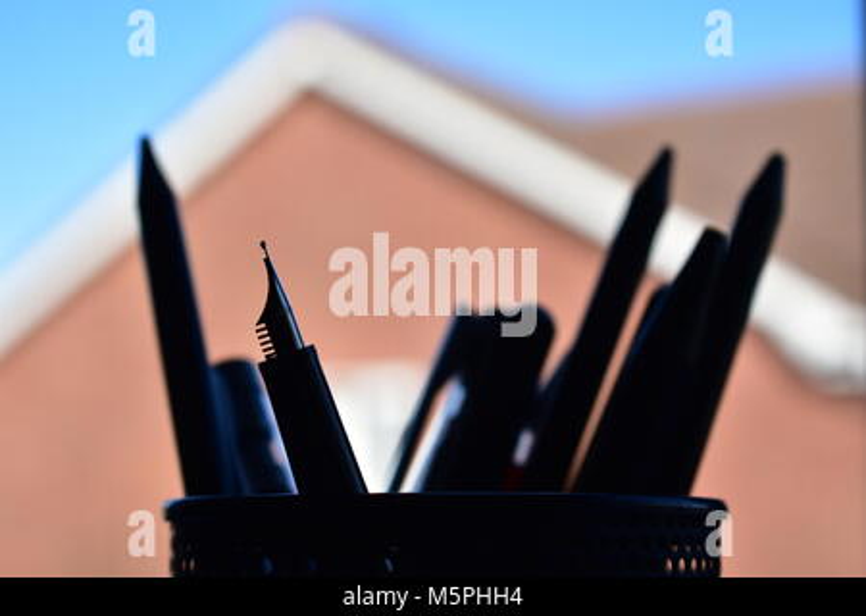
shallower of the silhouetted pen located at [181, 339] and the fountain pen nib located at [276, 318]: The fountain pen nib.
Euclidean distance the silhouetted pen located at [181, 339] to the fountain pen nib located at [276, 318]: 0.048 m.
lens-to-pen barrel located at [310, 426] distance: 0.255 m.
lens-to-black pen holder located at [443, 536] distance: 0.255 m.
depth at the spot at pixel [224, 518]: 0.261 m.
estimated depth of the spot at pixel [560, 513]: 0.256 m.
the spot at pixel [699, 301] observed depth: 0.283 m.
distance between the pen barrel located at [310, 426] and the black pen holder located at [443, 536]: 0.027 m.
